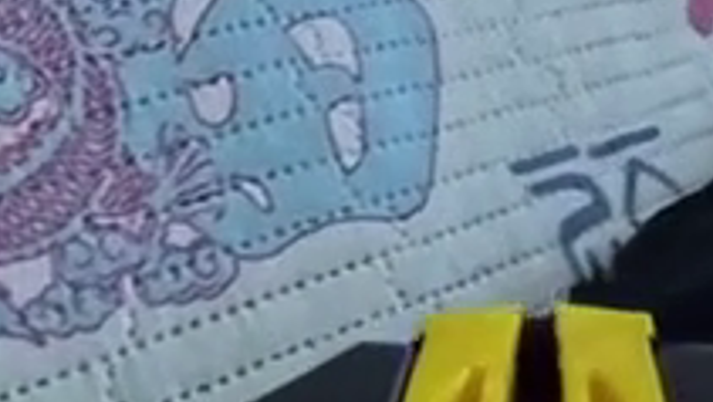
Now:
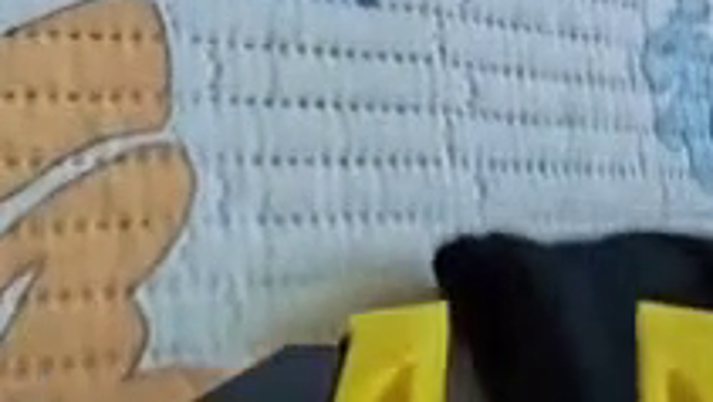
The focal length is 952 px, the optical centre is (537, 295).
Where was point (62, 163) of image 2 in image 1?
out of view
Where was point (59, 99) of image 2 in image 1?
out of view
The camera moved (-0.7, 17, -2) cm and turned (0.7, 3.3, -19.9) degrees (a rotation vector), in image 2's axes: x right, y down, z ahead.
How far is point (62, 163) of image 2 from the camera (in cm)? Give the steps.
In image 1: out of view, so can't triangulate
Depth by eye ≈ 18.7 cm
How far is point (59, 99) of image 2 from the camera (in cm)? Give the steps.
In image 1: out of view, so can't triangulate
Depth by eye ≈ 18.8 cm
